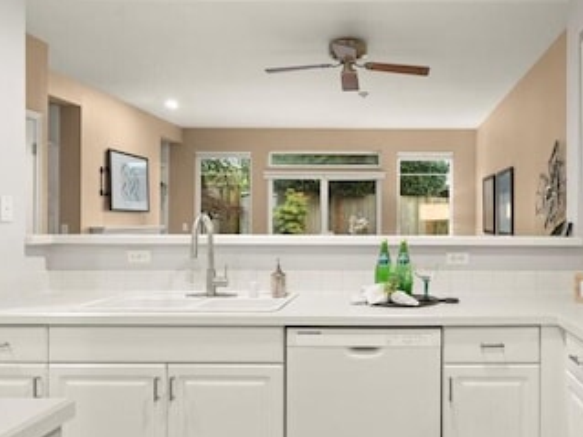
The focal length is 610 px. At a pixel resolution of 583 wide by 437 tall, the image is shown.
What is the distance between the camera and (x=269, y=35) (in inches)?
163

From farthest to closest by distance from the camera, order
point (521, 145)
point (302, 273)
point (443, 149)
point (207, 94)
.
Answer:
1. point (443, 149)
2. point (207, 94)
3. point (521, 145)
4. point (302, 273)

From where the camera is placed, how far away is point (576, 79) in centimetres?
274

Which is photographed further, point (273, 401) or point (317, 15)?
point (317, 15)

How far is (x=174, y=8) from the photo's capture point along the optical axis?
370 cm

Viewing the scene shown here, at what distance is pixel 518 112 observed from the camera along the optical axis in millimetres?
5089

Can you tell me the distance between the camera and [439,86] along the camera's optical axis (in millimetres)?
5355

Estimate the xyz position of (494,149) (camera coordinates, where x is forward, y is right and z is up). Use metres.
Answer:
(6.29, 2.17, 0.74)

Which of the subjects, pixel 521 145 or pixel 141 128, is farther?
pixel 141 128

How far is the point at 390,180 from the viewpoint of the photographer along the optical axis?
793cm

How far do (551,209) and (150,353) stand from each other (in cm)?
271

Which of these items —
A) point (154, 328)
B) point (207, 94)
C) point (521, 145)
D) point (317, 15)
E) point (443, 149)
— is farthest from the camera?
point (443, 149)

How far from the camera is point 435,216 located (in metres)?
7.90

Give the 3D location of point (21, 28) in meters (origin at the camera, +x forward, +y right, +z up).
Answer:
(2.91, -1.14, 0.82)

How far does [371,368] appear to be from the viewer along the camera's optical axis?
7.35 ft

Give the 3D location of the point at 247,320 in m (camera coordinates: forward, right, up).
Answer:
(2.30, -0.15, -0.37)

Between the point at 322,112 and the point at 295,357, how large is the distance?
4883 mm

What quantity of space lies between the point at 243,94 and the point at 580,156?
3845 millimetres

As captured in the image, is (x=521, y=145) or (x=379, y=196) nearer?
(x=521, y=145)

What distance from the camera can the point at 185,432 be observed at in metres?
2.35

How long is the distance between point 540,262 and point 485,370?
79 centimetres

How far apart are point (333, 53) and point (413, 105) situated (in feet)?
7.22

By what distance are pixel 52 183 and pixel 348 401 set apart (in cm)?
378
